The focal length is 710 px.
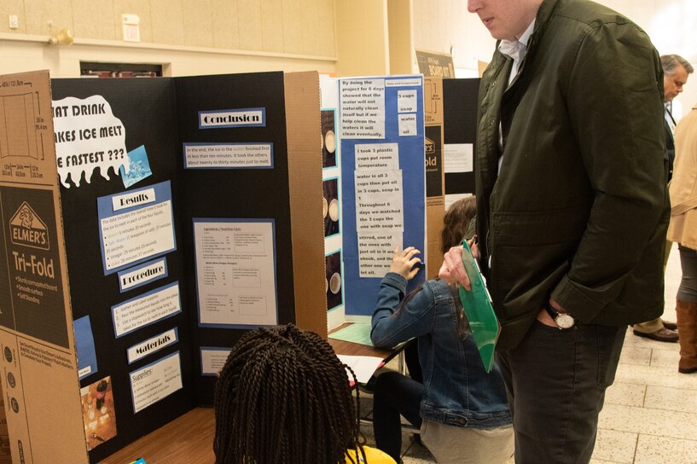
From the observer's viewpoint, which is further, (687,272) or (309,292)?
(687,272)

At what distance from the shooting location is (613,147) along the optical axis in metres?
1.50

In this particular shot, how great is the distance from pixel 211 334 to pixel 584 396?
1009mm

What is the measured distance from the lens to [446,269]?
2014 mm

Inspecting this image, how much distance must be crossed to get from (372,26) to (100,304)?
8.20 m

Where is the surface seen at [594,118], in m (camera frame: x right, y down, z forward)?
(0.52, -0.24, 1.51)

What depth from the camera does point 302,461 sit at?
3.67 ft

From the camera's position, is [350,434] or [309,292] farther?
[309,292]

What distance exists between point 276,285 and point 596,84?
0.97 m

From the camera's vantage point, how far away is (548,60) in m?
1.61

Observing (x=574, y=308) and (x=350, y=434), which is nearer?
(x=350, y=434)

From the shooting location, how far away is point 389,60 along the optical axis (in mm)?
10343

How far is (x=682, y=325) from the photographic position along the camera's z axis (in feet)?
13.9

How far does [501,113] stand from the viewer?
5.83ft

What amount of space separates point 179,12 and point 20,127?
551 cm

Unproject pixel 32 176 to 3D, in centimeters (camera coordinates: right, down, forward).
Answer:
(-60, -11, 132)

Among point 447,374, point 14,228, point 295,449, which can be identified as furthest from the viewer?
point 447,374

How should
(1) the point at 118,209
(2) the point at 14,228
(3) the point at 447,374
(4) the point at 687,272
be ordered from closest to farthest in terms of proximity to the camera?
(2) the point at 14,228 → (1) the point at 118,209 → (3) the point at 447,374 → (4) the point at 687,272

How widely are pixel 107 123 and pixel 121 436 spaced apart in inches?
31.6

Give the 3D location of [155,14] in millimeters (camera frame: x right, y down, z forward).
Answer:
(-1698, -1912, 6133)

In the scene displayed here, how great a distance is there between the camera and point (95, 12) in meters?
5.48

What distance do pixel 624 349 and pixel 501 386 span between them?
2.80 meters

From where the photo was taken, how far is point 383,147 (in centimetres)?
267
